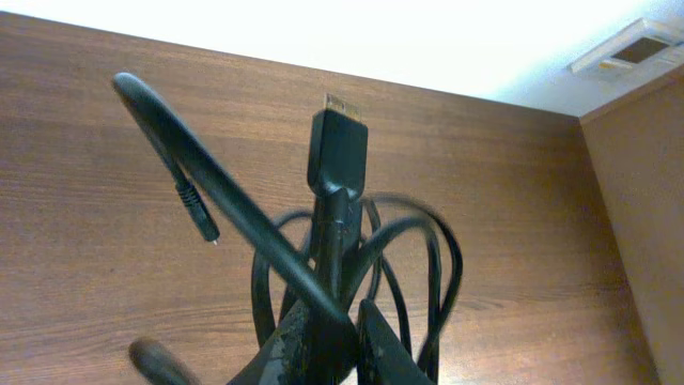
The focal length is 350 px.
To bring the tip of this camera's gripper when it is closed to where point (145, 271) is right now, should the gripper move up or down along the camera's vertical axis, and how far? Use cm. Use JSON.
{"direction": "down", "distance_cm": 6.1}

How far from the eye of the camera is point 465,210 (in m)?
0.639

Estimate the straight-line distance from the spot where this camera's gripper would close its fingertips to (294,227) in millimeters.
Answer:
417

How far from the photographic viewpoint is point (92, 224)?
1.359ft

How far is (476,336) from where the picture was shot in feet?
1.861

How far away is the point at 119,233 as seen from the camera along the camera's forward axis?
422 mm

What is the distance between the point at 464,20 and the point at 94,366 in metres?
0.659

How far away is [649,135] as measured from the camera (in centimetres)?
74.1

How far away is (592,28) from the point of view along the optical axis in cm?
56.0

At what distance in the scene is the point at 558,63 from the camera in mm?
648

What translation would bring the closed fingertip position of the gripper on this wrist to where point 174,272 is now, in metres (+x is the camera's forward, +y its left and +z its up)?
(0.337, 0.210, -0.065)

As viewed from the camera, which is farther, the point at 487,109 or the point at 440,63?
the point at 487,109

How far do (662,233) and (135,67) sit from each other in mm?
1014

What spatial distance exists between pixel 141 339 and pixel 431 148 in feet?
1.765

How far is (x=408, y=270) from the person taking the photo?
0.557 metres

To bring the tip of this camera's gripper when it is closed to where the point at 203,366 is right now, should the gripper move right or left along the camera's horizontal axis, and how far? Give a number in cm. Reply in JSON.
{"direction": "left", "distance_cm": 16.6}

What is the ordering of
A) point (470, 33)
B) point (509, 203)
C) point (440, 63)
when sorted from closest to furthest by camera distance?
point (470, 33) < point (440, 63) < point (509, 203)

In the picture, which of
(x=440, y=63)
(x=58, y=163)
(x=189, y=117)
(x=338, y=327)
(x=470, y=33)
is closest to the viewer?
(x=338, y=327)

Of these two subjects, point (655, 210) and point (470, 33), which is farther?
point (655, 210)

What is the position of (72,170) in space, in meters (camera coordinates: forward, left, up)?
(0.423, 0.333, 0.028)

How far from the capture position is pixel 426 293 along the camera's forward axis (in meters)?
0.556

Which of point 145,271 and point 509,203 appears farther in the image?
point 509,203

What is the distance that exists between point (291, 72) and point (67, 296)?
43.9 centimetres

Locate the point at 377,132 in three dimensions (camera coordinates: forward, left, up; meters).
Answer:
(0.618, -0.062, 0.109)

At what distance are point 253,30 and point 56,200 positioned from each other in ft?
1.123

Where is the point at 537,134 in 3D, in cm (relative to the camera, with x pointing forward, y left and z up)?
(78.8, -44.4, 13.6)

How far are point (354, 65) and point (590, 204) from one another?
0.624 metres
